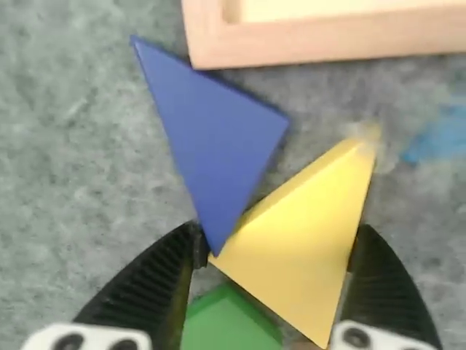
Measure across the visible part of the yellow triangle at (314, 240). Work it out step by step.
Actual size ≈ 6.3 cm
Endpoints: (265, 305), (373, 165)
Apparent size = √((373 − 265)² + (305 − 165)²) = 177 px
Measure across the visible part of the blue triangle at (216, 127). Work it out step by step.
Actual size ≈ 3.0 cm
Endpoints: (170, 147), (267, 107)
Apparent size = √((267 − 170)² + (147 − 107)²) = 105 px
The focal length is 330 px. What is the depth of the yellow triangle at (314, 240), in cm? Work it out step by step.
Depth = focal length × actual size / apparent size = 330 × 6.3 / 177 = 11.7 cm
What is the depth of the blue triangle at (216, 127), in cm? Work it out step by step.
Depth = focal length × actual size / apparent size = 330 × 3.0 / 105 = 9.4 cm
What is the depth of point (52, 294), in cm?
14.2
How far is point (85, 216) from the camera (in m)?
0.12
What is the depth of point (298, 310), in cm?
12.1
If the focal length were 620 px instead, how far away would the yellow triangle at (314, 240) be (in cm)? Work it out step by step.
Depth = focal length × actual size / apparent size = 620 × 6.3 / 177 = 22.1 cm
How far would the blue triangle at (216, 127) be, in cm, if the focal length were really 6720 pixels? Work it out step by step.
Depth = focal length × actual size / apparent size = 6720 × 3.0 / 105 = 192.0 cm
